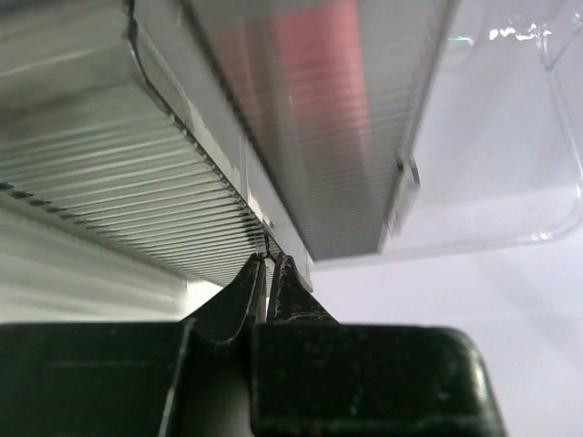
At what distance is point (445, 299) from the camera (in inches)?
27.72

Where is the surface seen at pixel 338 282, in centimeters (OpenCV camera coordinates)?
(11.4, 12.9, 75.9)

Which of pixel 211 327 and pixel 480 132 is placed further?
pixel 480 132

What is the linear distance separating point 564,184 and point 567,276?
0.188 m

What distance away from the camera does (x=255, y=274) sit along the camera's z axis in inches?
4.54

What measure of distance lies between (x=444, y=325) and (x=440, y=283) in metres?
0.082

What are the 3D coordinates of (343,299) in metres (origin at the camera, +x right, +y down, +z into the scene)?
(0.123, 0.162, 0.743)

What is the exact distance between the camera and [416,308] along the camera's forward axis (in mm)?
709

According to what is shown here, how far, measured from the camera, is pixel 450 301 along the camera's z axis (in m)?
0.701

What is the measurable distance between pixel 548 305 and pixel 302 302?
2.514 ft

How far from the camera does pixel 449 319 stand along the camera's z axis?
69.1 cm

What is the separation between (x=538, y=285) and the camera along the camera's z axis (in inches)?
26.76

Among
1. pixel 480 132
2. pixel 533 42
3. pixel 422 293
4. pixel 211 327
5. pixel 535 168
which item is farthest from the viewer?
pixel 422 293

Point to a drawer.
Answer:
(137,182)

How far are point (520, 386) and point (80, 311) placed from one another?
731mm

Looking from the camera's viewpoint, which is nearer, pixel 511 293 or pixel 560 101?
pixel 560 101

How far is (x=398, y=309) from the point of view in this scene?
71.5 cm

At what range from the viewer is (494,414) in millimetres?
30
